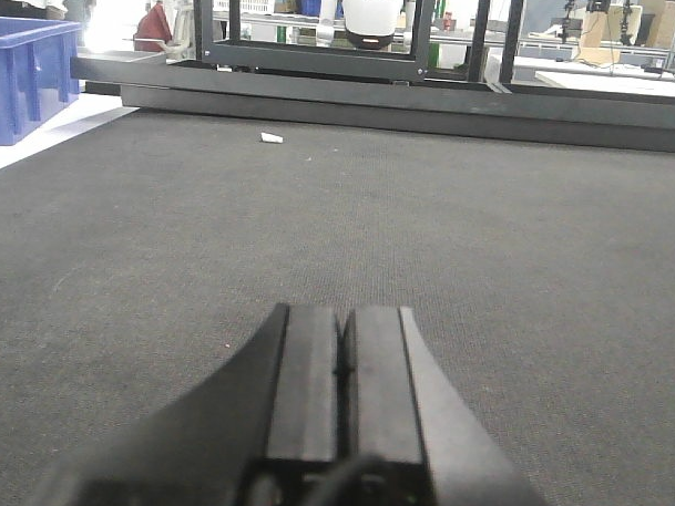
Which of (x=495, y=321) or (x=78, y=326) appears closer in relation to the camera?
(x=78, y=326)

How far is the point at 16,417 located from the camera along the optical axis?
0.929 ft

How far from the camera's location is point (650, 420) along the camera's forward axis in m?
0.324

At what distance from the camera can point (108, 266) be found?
43.7 centimetres

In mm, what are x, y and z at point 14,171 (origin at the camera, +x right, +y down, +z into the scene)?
(-379, -97, 640)

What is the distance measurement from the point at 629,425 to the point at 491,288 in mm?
158

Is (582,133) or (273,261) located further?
(582,133)

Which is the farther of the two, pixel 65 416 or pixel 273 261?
pixel 273 261

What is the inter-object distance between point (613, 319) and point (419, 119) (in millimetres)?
600

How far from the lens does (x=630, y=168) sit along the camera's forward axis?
0.832 m

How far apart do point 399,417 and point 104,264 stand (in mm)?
409

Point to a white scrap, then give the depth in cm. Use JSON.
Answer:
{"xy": [273, 138], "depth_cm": 83.6}

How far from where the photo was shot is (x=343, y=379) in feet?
0.298

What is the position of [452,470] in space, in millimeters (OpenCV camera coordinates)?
(15, 27, 71)

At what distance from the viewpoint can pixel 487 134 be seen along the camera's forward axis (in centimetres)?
95.3

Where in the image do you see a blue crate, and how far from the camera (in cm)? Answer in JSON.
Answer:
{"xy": [29, 74], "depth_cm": 88.0}

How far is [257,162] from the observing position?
0.739m

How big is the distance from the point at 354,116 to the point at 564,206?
0.425 metres

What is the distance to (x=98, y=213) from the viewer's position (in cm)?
53.7
